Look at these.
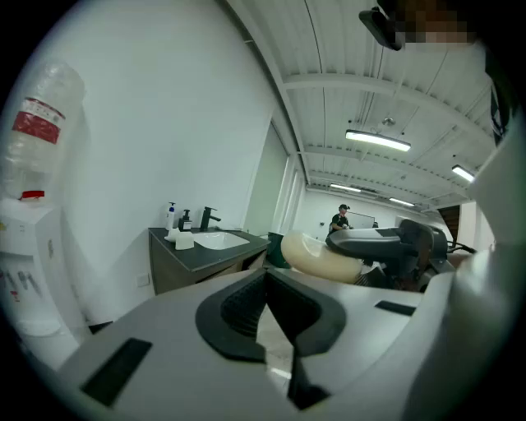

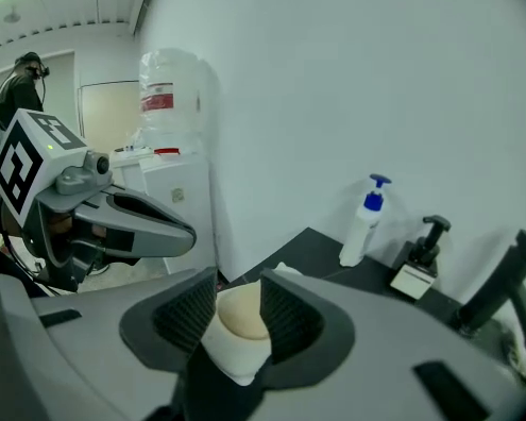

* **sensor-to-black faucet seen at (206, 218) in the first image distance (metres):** 0.87
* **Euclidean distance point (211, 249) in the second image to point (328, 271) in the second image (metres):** 0.74
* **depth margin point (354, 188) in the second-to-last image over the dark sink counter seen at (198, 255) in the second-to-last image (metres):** 3.20
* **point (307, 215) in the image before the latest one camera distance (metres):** 4.14
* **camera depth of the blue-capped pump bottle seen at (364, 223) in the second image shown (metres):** 0.25
